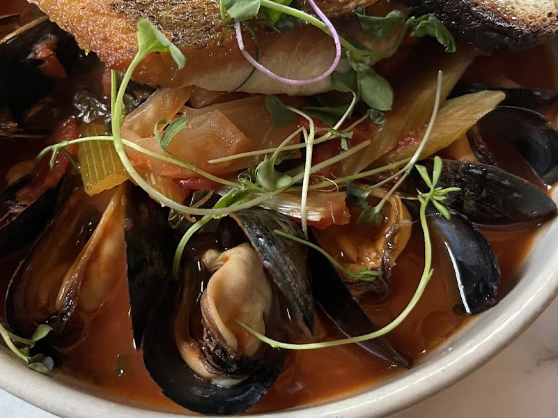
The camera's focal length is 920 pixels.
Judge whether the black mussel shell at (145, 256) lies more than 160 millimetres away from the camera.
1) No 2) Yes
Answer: 2) Yes
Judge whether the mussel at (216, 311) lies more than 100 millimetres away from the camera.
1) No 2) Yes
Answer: 2) Yes
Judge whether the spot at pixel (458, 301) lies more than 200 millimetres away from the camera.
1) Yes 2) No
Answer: 1) Yes
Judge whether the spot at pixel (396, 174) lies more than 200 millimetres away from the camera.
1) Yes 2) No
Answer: 1) Yes
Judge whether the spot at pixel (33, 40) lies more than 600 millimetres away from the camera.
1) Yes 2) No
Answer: 2) No
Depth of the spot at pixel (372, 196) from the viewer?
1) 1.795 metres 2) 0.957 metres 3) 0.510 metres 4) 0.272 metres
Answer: 4) 0.272 metres
